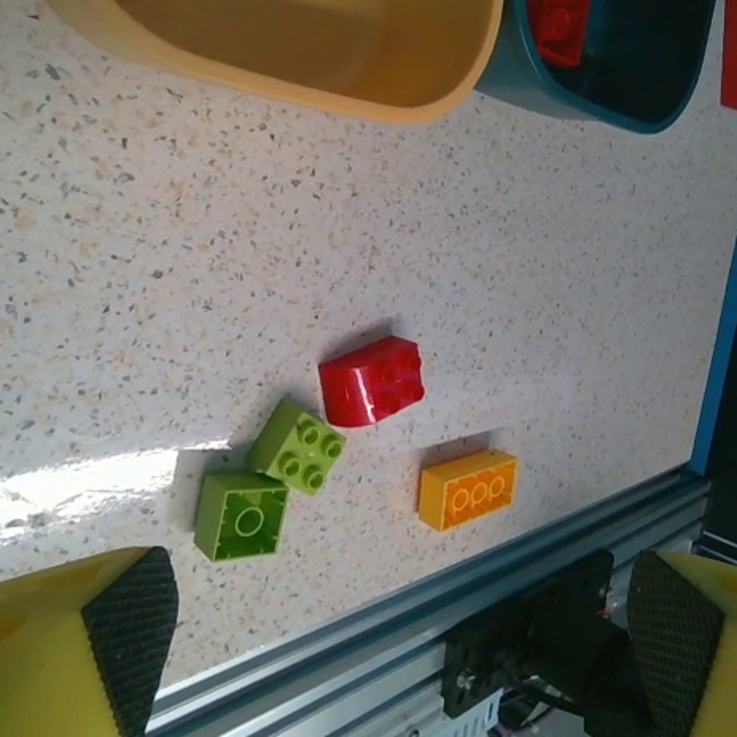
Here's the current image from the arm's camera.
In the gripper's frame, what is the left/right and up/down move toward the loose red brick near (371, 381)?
Left 15 mm; down 72 mm

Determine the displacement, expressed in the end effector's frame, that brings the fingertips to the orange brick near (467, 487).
Right 38 mm; down 160 mm; forward 219 mm

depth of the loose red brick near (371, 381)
About 294 mm

